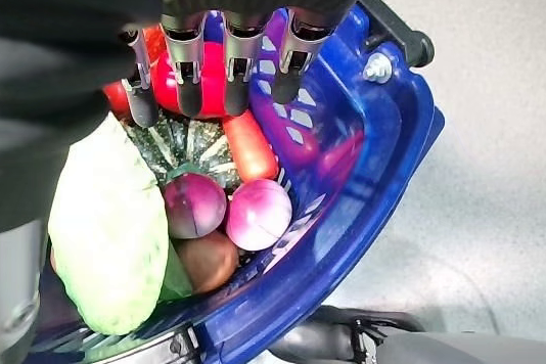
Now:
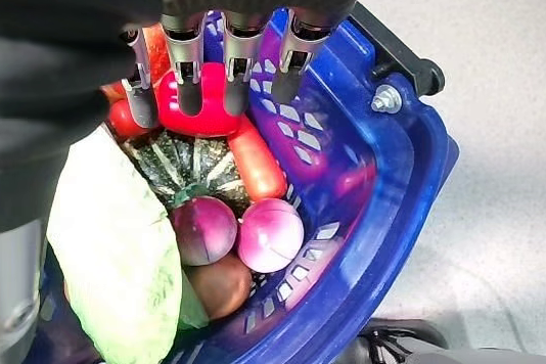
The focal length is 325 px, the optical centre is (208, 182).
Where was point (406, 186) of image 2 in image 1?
[391, 152]
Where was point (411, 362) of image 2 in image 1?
[389, 342]
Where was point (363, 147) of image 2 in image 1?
[353, 117]
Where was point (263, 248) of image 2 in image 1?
[251, 225]
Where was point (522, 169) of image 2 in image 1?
[510, 171]
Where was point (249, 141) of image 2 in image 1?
[244, 124]
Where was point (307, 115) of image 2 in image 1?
[301, 90]
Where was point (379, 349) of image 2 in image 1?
[361, 336]
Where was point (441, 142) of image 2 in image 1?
[427, 108]
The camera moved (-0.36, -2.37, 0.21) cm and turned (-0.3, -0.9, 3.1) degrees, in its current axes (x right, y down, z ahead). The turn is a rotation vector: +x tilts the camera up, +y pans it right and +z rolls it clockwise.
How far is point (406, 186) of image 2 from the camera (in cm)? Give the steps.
Match in image 1: (391, 152)
Lens distortion: small
With the camera's turn undone = (391, 152) rotated by (0.3, 0.9, -3.1) degrees = (396, 140)
Parallax in y = 140 − 186 = -46 px
Pixels from centre = 140 − 182 = -42 px
Depth = (focal length × move down − pixels from centre × move ahead) / parallax = (325 × (-2.37) − (-42) × 0.21) / (-46) = (-770.25 − (-8.82)) / (-46) = -761.43 / (-46) = 16.6 cm
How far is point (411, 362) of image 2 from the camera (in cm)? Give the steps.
Match in image 1: (389, 342)
Lens distortion: small
With the camera's turn undone = (389, 342) rotated by (0.3, 0.9, -3.1) degrees = (404, 331)
Parallax in y = 331 − 362 = -31 px
Pixels from centre = 331 − 182 = 149 px
Depth = (focal length × move down − pixels from centre × move ahead) / parallax = (325 × (-2.37) − 149 × 0.21) / (-31) = (-770.25 − 31.29) / (-31) = -801.54 / (-31) = 25.9 cm
